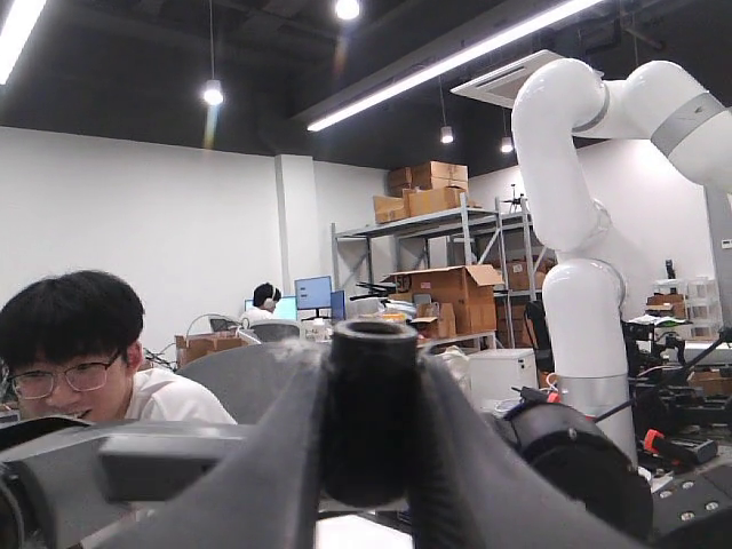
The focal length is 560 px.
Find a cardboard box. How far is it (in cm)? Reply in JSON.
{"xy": [432, 200], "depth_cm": 442.2}
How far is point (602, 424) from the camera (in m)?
0.097
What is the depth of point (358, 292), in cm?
486.3
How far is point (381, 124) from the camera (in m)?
5.471
